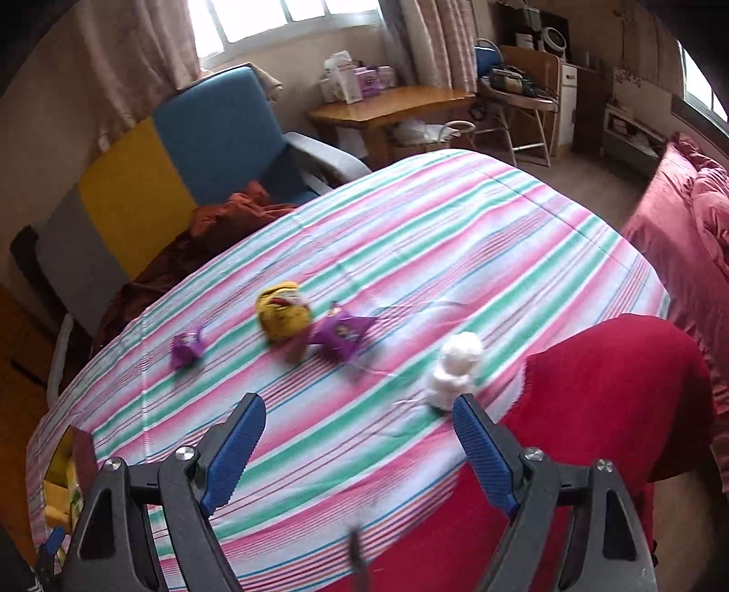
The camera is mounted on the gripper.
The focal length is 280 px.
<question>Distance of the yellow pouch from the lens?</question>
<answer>29.4 centimeters.</answer>
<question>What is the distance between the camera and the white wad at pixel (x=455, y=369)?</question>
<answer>22.5 centimeters.</answer>
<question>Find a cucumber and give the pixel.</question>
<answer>Not found.</answer>
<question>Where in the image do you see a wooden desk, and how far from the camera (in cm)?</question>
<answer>(x=387, y=105), 78.2 centimeters</answer>
